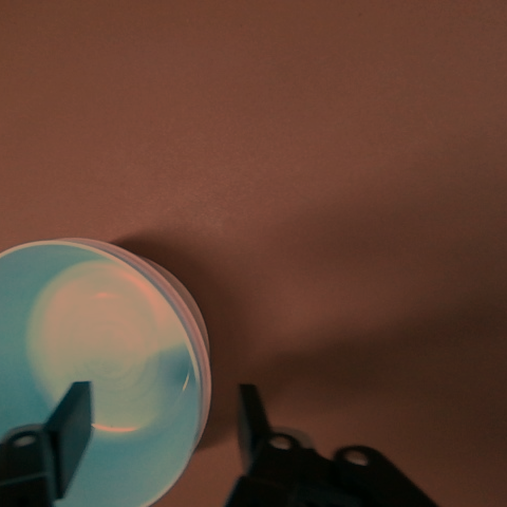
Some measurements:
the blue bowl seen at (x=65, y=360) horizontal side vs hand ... left
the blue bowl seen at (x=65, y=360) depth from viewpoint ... 21.2cm
